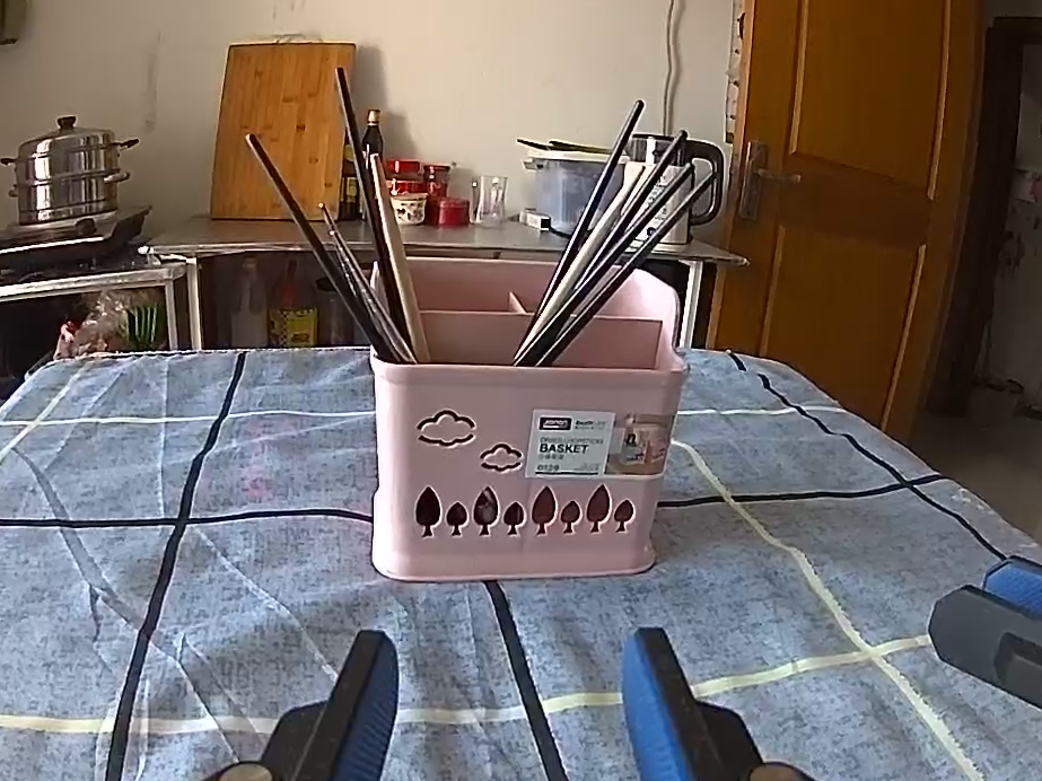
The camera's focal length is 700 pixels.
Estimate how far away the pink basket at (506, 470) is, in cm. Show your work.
Actual size ≈ 13.7 cm
Edge pixels: (376, 419), (673, 419)
Apparent size = 673 - 376 = 297 px
Distance from the camera = focal length * actual size / apparent size = 700 * 13.7 / 297 = 32.3 cm
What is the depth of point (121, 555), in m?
0.320
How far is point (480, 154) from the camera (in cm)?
157.5
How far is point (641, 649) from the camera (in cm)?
11.2
